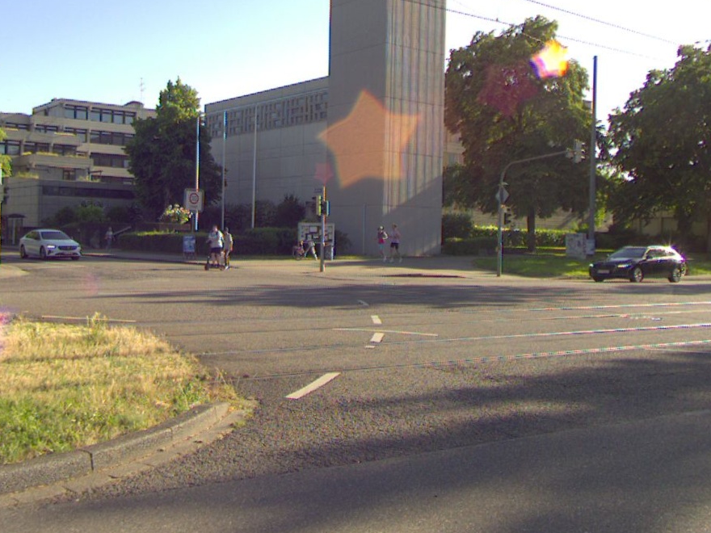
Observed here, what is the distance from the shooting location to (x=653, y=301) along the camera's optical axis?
17839mm

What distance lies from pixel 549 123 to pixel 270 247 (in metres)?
24.8

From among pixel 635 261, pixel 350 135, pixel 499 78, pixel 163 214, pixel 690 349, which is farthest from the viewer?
pixel 499 78

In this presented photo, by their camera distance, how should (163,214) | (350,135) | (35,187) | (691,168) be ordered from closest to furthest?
(350,135) < (163,214) < (691,168) < (35,187)

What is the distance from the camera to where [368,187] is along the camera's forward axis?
155 feet

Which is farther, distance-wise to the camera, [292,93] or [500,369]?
[292,93]

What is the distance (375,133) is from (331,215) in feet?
19.2

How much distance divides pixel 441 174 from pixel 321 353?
153ft

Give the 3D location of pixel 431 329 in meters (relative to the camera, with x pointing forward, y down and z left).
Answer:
(11.36, 0.82, -0.99)

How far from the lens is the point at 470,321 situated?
1261 cm

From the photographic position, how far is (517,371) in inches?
330

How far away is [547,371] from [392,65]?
134 feet

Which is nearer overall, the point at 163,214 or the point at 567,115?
the point at 163,214

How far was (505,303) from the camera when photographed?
1595 cm

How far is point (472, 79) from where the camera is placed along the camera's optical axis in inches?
2376

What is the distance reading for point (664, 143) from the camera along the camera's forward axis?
63.0 meters

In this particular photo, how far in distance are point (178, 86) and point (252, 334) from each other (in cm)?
6855

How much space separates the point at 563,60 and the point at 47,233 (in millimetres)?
40407

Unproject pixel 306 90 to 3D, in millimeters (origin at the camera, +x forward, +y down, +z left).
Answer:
(73690, -15720, 4597)

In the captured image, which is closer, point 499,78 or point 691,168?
point 691,168

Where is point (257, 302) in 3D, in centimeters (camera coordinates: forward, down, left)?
(1406, 62, 174)

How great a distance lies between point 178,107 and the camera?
72.9 m

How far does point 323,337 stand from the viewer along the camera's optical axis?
995cm
